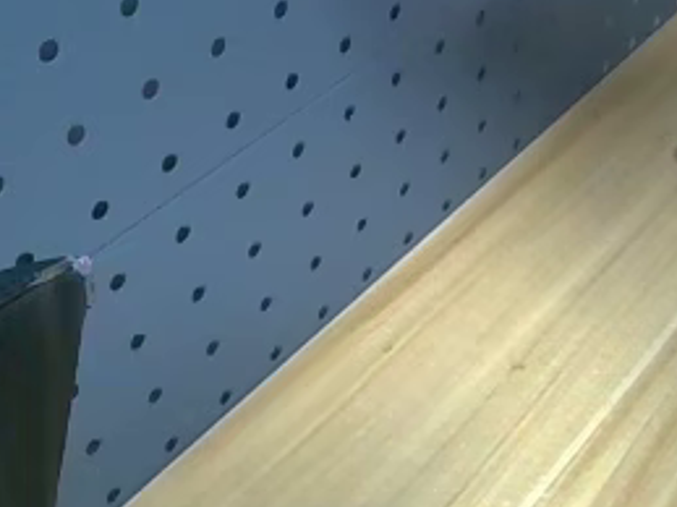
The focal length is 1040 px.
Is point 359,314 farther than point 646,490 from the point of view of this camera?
Yes

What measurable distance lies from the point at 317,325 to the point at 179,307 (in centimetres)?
7.4

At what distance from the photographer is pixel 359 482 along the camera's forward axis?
0.33 meters

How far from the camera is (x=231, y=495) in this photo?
0.33m

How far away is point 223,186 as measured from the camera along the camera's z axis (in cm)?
30.3

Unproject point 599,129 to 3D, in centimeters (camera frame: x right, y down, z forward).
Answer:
(11.4, -5.4, 44.9)

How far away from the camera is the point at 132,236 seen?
28.2 centimetres

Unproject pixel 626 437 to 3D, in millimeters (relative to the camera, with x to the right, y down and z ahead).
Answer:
(91, 59, 331)

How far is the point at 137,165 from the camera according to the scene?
27.3 cm

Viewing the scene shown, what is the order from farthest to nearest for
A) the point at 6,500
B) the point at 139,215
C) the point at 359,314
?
the point at 359,314 > the point at 139,215 > the point at 6,500

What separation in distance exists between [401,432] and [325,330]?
2.07 inches

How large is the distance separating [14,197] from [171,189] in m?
0.05

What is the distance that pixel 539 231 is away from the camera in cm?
40.4

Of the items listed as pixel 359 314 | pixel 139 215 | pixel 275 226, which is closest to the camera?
pixel 139 215

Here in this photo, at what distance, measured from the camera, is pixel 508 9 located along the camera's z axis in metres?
0.39

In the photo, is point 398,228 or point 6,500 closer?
point 6,500

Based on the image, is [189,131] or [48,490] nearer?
[48,490]

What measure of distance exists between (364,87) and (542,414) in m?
0.12

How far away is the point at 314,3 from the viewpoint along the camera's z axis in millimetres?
301

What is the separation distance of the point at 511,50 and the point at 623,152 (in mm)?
74

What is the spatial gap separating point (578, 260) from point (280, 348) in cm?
11.9

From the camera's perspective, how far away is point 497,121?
1.357 feet

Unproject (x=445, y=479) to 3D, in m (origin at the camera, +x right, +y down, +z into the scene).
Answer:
(0.033, 0.070, 0.324)
